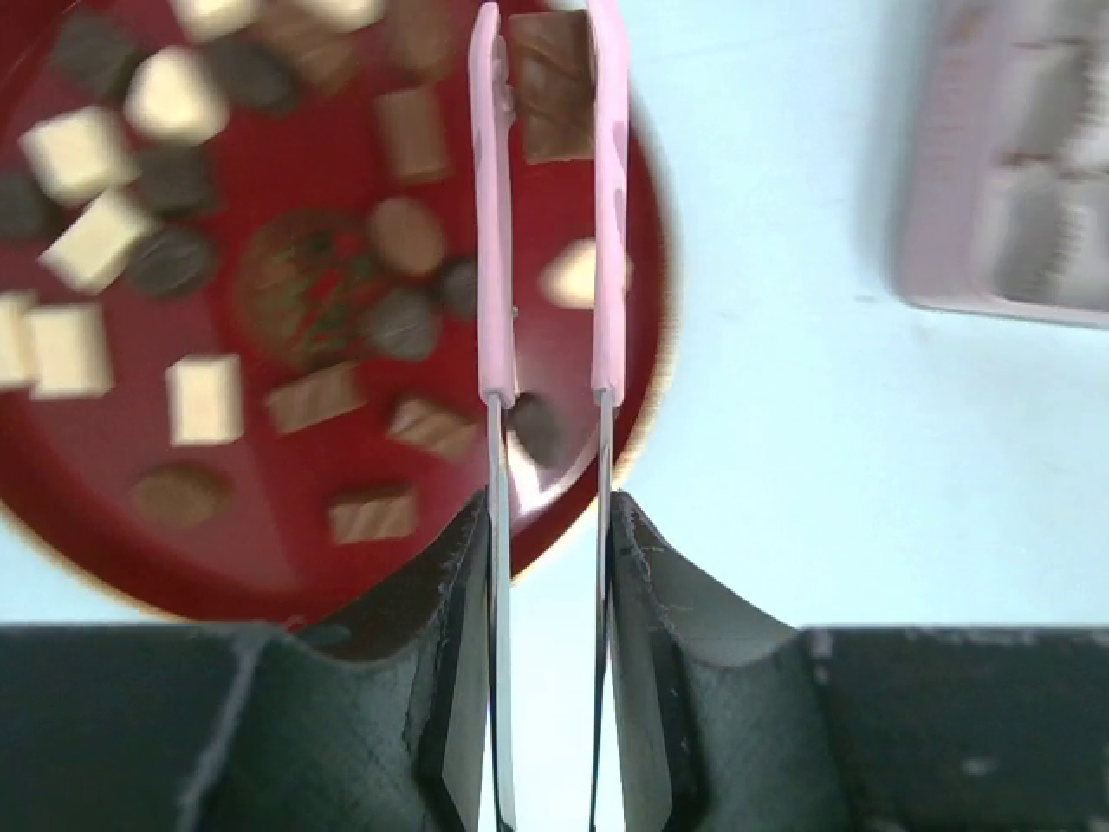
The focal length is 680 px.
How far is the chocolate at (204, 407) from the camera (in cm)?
28.5
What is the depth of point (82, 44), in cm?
25.1
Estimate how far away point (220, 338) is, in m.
0.289
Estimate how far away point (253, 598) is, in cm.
30.5
